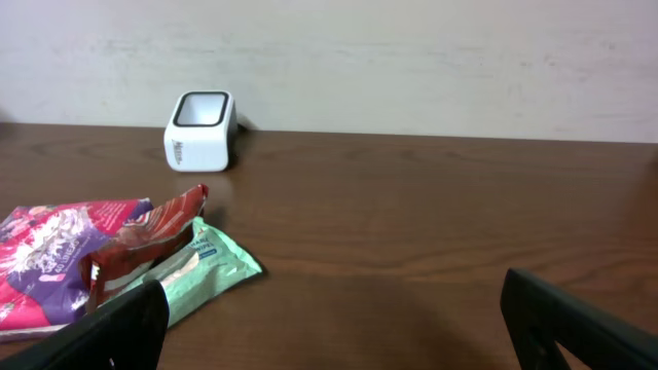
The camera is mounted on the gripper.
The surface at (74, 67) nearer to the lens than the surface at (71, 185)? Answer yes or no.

No

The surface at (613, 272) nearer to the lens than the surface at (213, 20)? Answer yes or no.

Yes

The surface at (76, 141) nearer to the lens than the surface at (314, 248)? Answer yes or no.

No

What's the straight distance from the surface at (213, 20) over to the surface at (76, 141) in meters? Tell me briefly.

Estimated: 0.314 m.

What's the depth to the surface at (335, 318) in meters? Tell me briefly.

Roughly 0.276 m.

